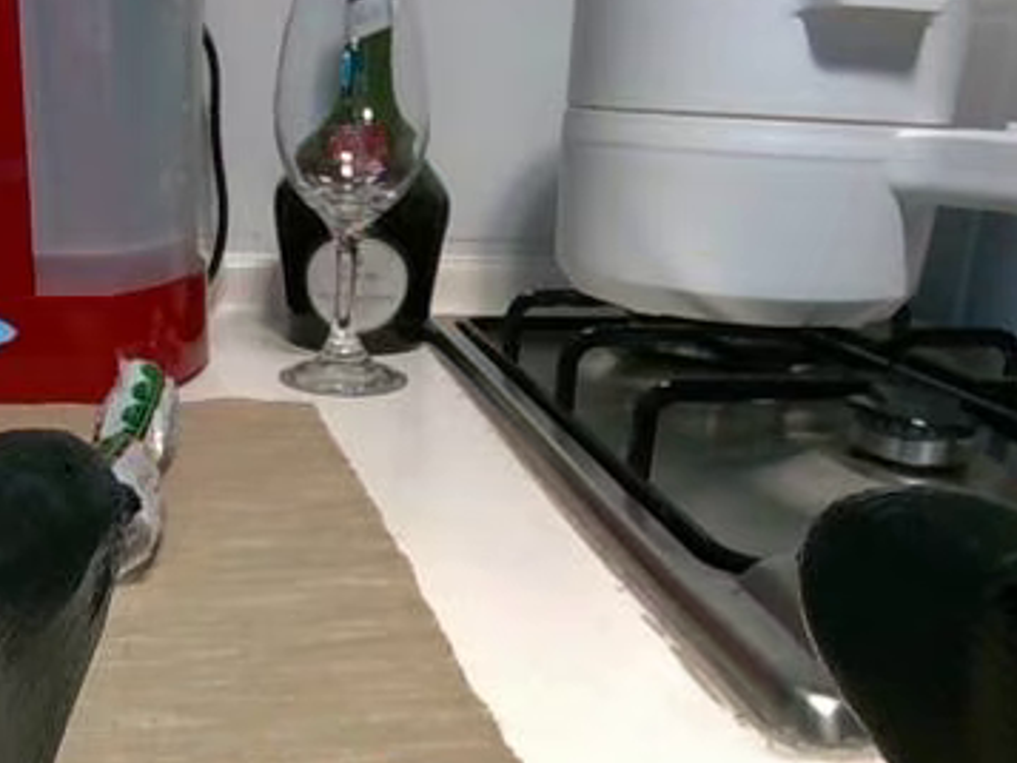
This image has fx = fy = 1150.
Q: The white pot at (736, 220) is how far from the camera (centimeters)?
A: 50.6
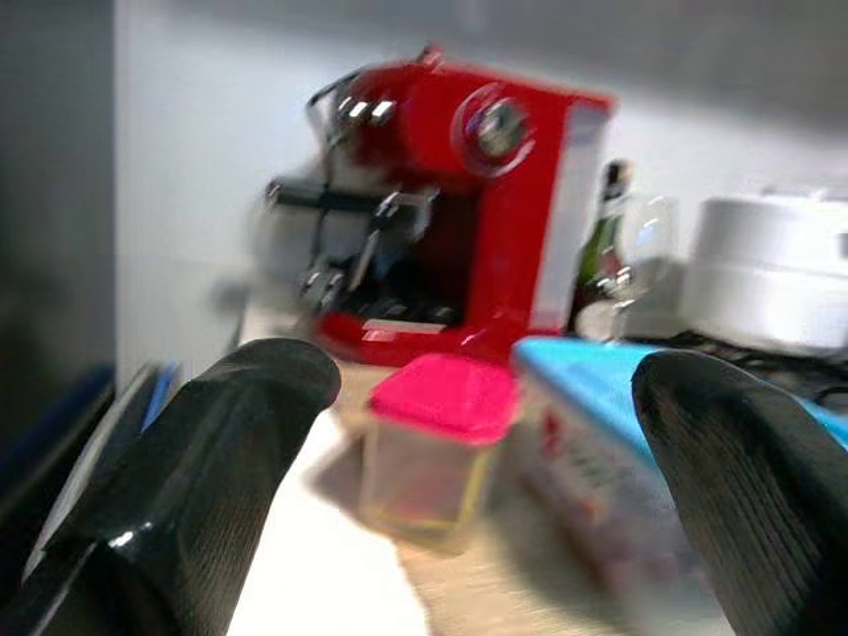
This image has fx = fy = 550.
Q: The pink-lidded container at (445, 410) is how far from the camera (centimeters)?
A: 24.2
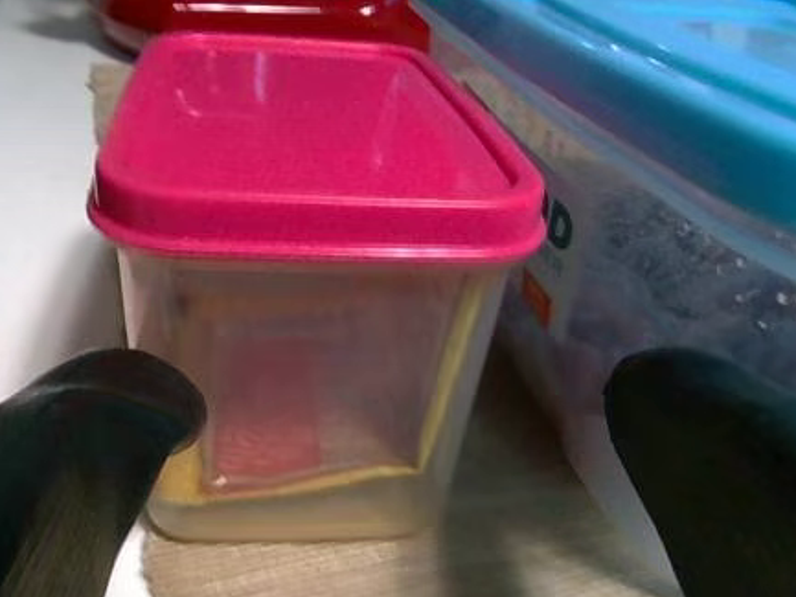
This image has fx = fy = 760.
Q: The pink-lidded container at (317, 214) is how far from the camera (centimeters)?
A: 10.0
